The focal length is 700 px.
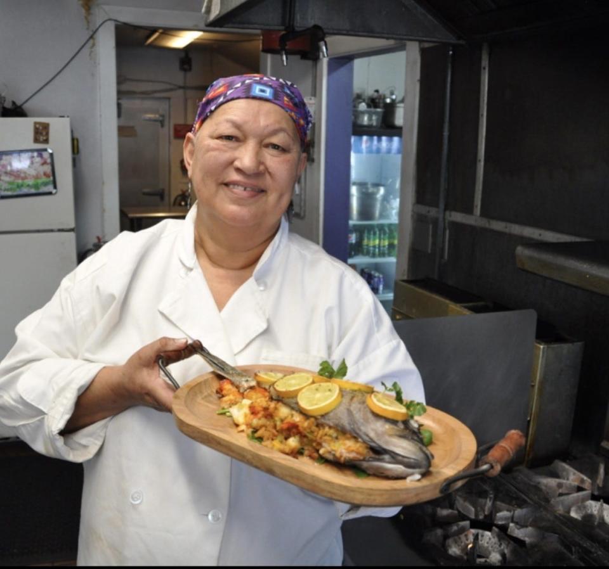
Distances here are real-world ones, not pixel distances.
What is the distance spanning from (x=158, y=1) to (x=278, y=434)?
14.3 feet

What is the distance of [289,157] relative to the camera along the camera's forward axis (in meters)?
1.47

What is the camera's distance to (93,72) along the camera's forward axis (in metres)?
4.86

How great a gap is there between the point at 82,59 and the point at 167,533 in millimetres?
4145

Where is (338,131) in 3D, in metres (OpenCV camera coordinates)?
(0.24, -1.09, 5.00)

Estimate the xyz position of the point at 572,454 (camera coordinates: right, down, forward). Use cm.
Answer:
(104, 66, 272)

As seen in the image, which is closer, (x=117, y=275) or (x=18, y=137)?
(x=117, y=275)

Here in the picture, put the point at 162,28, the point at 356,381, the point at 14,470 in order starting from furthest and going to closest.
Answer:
the point at 162,28, the point at 14,470, the point at 356,381

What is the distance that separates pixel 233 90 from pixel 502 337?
1.50 metres

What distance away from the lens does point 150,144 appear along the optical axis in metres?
8.71

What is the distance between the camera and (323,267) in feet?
5.26

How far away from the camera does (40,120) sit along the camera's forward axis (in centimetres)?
434

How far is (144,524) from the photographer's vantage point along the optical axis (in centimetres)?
144

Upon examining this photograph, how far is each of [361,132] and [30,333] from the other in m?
4.07

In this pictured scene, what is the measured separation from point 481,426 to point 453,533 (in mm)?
592

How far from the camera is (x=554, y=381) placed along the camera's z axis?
260cm

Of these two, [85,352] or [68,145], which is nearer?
[85,352]

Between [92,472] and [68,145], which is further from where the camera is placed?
[68,145]

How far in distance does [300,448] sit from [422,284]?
2127 mm

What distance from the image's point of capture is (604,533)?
2.08 m

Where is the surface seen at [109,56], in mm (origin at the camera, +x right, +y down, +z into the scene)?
(-1343, -1574, 4844)

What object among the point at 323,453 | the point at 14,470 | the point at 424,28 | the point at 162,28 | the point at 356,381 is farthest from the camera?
the point at 162,28

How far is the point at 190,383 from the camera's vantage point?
4.56 ft
